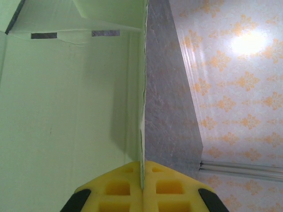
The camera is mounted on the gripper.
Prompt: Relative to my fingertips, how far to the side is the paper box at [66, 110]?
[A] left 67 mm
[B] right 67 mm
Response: [A] left 67 mm

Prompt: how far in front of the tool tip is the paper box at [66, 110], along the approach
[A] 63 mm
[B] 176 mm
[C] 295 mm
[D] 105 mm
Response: [A] 63 mm

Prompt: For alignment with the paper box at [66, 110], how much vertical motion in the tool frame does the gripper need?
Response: Up 3 mm

